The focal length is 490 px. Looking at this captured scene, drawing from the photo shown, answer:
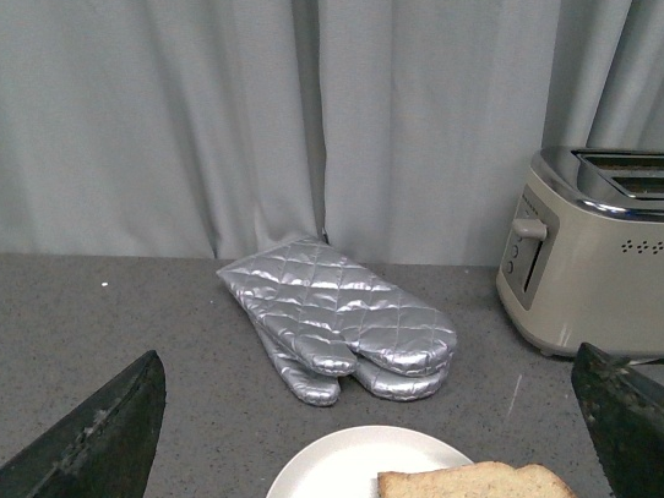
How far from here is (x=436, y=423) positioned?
449 mm

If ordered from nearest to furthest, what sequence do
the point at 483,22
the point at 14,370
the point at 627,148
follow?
the point at 14,370
the point at 483,22
the point at 627,148

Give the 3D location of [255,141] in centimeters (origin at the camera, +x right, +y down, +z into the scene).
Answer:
(-9.1, -12.8, 58.6)

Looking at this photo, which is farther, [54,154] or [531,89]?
[54,154]

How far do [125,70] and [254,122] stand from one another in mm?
155

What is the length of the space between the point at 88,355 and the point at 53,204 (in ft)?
0.818

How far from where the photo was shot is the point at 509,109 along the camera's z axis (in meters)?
0.574

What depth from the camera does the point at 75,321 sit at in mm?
550

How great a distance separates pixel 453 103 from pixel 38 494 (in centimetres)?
58.4

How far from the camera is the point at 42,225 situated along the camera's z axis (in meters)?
0.658

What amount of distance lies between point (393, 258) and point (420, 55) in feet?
0.883

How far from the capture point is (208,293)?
0.612 metres

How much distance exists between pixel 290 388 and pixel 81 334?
0.250m

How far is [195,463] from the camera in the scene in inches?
15.59

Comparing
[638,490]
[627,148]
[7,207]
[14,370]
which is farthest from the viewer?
[7,207]

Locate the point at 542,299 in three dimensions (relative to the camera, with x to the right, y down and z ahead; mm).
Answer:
(215, 52, 504)

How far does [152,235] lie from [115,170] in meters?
0.099

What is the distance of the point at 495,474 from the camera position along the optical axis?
14.54 inches

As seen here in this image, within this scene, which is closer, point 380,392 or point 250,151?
point 380,392

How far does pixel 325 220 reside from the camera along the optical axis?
25.89 inches

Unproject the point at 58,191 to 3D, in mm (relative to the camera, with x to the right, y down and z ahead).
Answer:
(-360, -76, 633)

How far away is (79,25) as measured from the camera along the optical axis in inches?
20.91

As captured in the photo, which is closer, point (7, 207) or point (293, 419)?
point (293, 419)
